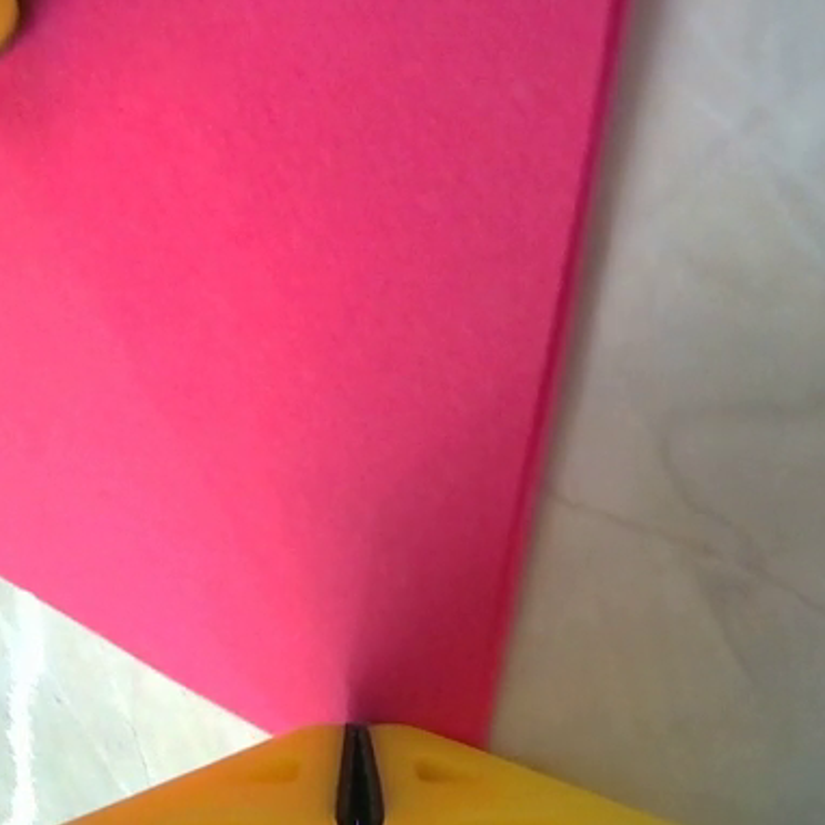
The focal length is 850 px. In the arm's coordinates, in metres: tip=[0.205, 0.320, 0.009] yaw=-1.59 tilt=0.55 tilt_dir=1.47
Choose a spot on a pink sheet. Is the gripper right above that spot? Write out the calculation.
Pink sheet: at (217, 266)
Going straight down, the gripper lands at: (366, 762)
Gap right in the image: about -0.014 m
Gap up in the image: about 0.054 m
Image right, in the arm's axes = (cos(yaw), sin(yaw)) = (cos(-1.59), sin(-1.59)) = (-0.019, -1.000)
Image up, in the arm's axes = (-sin(yaw), cos(yaw)) = (1.000, -0.019)
Move = gap right * image right + gap up * image up = -0.014 * (-0.019, -1.000) + 0.054 * (1.000, -0.019) = (0.054, 0.013) m
Target = tip + move = (0.205, 0.320) + (0.054, 0.013) = (0.259, 0.333) m
Distance to move = sqrt(0.054^2 + 0.013^2) = 0.056 m
Lined up (within 0.02 m)? 0.056 >= 0.02, so no
